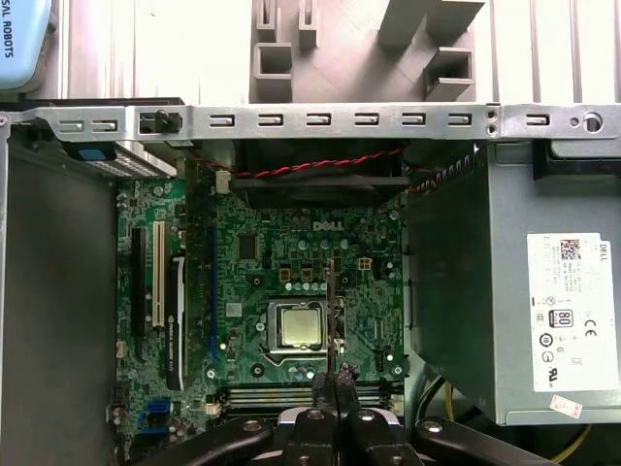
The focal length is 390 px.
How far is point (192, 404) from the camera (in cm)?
32.2
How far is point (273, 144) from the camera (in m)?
0.19
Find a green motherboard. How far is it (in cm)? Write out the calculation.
Location: (223, 305)
Opposite edges: (118, 311), (403, 303)
Apparent span = sqrt((403 - 118)^2 + (311 - 303)^2) = 285 px
True span ≈ 24.3 cm
Depth = focal length * true span / apparent span = 390 * 24.3 / 285 = 33.3 cm
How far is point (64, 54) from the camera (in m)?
0.35
